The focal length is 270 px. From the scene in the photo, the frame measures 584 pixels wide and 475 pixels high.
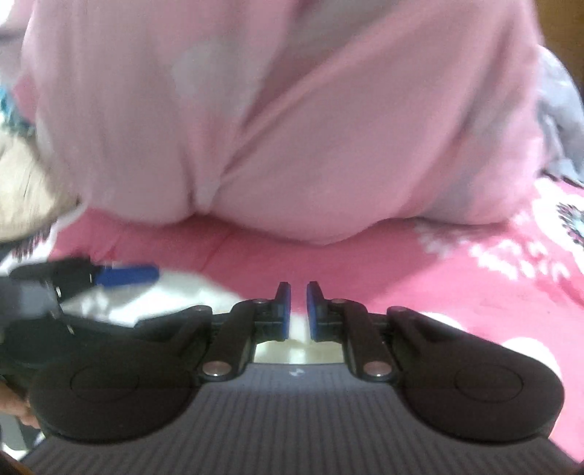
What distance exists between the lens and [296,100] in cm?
11.6

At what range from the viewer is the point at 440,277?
7.34 inches

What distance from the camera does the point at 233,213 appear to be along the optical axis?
18.8 cm

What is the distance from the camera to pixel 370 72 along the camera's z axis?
10.5 centimetres

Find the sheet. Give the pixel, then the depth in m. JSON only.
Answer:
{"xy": [510, 262], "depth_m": 0.186}

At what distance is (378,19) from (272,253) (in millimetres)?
176

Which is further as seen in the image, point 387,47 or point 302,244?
point 302,244

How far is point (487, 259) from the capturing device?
19.2 cm

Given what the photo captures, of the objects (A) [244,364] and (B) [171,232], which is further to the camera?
(B) [171,232]

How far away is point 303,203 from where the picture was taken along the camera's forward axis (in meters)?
0.169

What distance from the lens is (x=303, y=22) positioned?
0.282 ft

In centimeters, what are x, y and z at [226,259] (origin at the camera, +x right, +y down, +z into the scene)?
(-5.7, 2.3, 21.3)

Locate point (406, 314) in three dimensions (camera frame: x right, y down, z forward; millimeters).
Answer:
(37, 28, 84)

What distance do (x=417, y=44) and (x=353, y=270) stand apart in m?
0.157

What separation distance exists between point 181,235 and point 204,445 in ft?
0.730

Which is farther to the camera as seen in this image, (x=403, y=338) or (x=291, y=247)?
(x=291, y=247)

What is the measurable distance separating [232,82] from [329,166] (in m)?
0.069

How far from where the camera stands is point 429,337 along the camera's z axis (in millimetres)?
70
